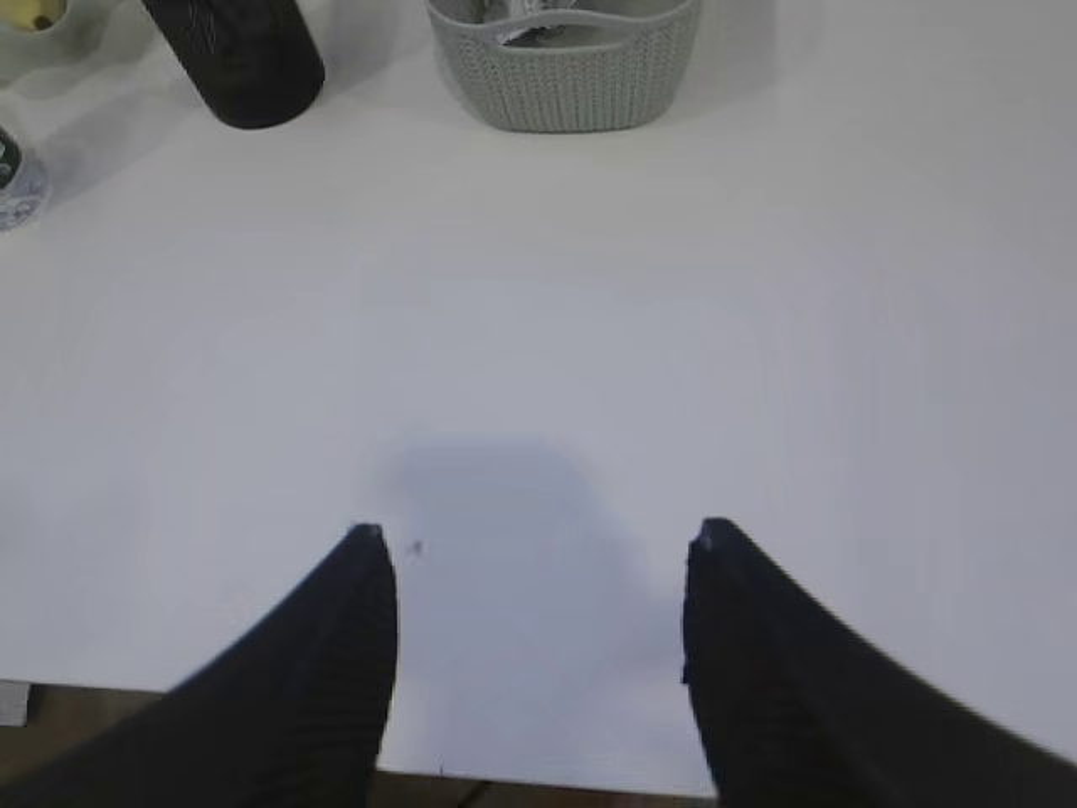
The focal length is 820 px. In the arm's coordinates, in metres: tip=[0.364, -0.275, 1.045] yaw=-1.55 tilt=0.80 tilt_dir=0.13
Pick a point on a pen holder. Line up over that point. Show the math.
Pen holder: at (238, 58)
Going straight down, the gripper lands at: (589, 642)
Error right in the image ~ -0.192 m
Error up in the image ~ 0.324 m
Image right, in the arm's axes = (cos(yaw), sin(yaw)) = (cos(-1.55), sin(-1.55)) = (0.021, -1.000)
Image up, in the arm's axes = (-sin(yaw), cos(yaw)) = (1.000, 0.021)
Move = error right * image right + error up * image up = -0.192 * (0.021, -1.000) + 0.324 * (1.000, 0.021) = (0.320, 0.199) m
New position = tip + move = (0.364, -0.275) + (0.320, 0.199) = (0.684, -0.076) m
Distance to move = sqrt(0.320**2 + 0.199**2) = 0.377 m
Lined up before moving (within 0.02 m)? 0.377 >= 0.02, so no
